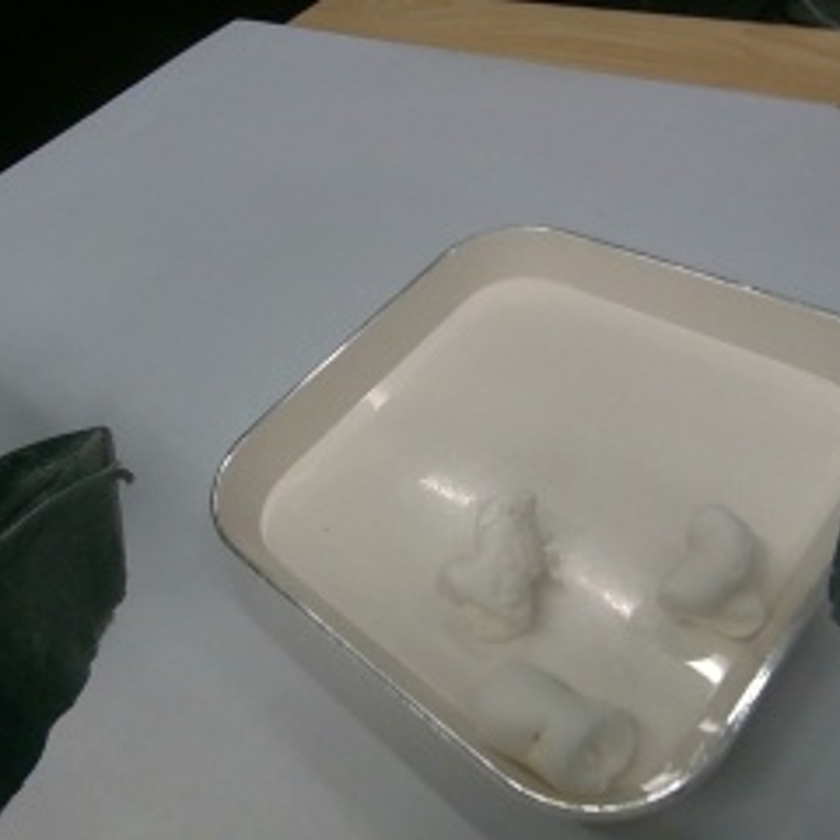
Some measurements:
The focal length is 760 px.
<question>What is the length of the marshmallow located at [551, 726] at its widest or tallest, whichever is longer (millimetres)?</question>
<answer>~33 millimetres</answer>
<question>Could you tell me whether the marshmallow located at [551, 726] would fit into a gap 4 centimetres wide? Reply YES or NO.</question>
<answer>YES</answer>
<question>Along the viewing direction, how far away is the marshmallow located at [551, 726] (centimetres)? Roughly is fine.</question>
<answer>~16 centimetres</answer>
